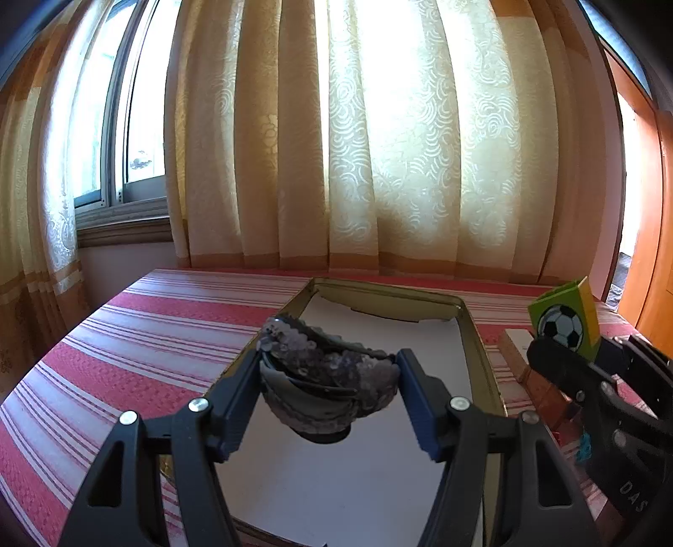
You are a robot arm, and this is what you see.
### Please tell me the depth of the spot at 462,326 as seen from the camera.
Around 27.1 centimeters.

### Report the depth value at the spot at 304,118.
Approximately 35.1 centimeters.

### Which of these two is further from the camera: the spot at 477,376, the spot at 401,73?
The spot at 401,73 is farther.

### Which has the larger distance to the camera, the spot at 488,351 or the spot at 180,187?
the spot at 180,187

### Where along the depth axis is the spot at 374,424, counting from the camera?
I'd say 17.9 centimeters.

